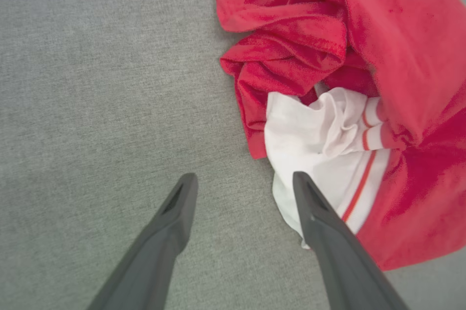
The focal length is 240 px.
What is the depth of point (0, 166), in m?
0.147
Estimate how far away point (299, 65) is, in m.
0.158
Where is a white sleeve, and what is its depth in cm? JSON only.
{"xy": [309, 135], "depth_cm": 15.3}
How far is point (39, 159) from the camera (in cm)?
15.2
